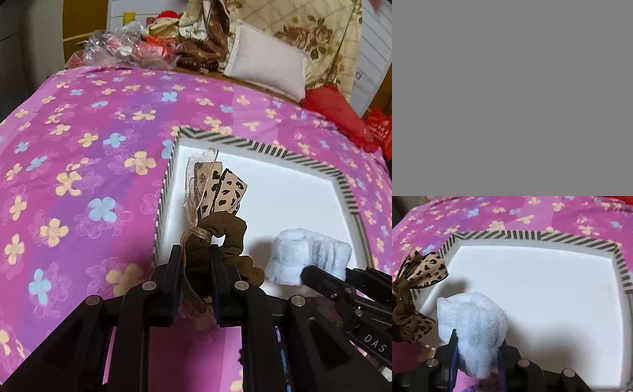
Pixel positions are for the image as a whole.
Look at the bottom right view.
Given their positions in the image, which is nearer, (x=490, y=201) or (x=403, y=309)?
(x=403, y=309)

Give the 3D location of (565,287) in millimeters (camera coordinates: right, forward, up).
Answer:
(79, 218, 9)

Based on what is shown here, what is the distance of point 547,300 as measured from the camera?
21.0cm

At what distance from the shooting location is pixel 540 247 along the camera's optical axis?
0.886ft

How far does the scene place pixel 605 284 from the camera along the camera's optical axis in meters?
0.211

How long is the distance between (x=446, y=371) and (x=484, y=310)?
4.9 centimetres

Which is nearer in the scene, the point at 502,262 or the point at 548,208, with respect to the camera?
the point at 502,262

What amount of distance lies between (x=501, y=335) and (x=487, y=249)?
0.744ft

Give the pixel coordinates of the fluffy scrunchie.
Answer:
(475, 324)

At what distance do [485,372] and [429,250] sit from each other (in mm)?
352

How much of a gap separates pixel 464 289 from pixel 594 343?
8.35 inches

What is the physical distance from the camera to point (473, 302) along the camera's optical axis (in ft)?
0.386

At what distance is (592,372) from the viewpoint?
0.145 meters

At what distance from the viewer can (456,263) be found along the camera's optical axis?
0.282m

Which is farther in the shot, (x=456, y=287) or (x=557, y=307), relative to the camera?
(x=456, y=287)

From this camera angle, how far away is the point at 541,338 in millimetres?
180

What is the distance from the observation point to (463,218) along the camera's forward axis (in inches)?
16.46

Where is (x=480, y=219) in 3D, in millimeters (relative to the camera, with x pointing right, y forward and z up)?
(-83, 392, 216)
